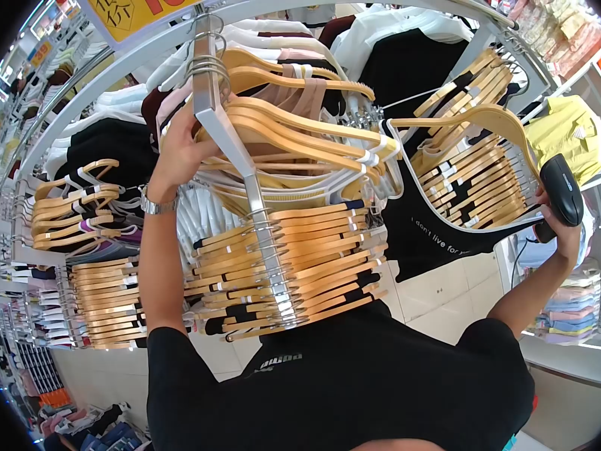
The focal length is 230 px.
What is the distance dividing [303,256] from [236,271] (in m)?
0.12

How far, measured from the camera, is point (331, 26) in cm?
56.5

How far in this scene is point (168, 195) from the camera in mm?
265

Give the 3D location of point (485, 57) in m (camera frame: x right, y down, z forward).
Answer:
(0.371, -0.346, 0.256)

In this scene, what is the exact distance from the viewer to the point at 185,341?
29.1cm

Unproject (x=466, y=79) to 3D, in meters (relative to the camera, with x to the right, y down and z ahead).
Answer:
(0.323, -0.291, 0.297)

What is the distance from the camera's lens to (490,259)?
1.28 m

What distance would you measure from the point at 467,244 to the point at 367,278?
23.5 centimetres

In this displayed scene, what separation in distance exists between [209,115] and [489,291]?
1.90 m

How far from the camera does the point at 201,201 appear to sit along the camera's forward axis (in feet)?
2.24

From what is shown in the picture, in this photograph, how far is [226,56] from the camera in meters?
0.26

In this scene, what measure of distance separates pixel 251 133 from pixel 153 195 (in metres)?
0.15

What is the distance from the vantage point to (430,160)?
0.51 meters

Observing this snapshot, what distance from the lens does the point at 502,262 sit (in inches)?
48.13

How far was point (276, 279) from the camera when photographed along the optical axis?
28.0cm

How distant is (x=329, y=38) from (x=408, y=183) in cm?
61.2

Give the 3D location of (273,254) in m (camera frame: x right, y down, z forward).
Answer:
(-0.033, 0.036, 0.285)
